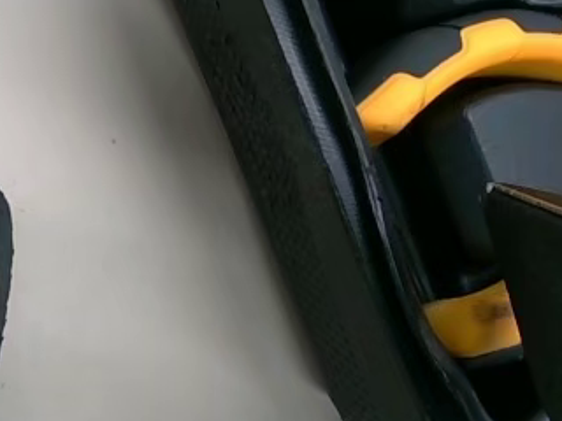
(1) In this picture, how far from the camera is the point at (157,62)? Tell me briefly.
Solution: 11.0cm.
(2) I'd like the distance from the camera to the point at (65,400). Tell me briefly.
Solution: Estimated at 9.8cm.
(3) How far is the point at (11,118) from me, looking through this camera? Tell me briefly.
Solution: The point at (11,118) sits about 9.7cm away.
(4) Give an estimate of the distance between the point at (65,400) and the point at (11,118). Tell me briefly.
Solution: I'd say 4.2cm.
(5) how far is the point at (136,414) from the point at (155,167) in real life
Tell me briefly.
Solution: Roughly 3.8cm.
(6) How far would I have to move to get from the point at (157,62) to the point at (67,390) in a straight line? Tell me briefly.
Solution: About 5.2cm, straight-line.
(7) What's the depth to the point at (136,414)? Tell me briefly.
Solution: Around 10.4cm.
